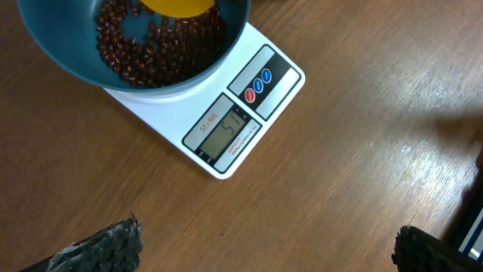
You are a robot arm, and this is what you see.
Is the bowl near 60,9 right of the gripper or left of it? left
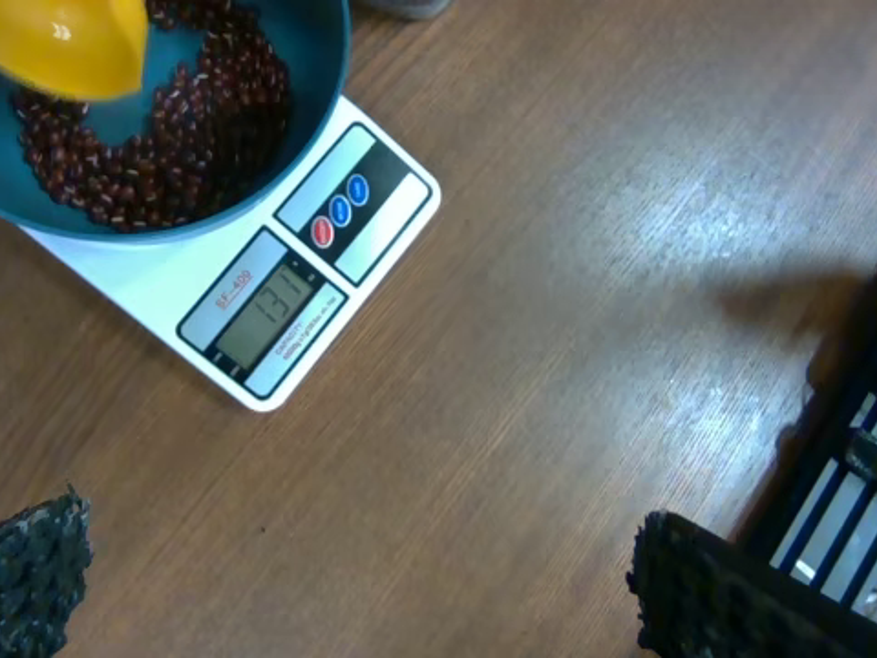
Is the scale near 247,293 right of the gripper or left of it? left
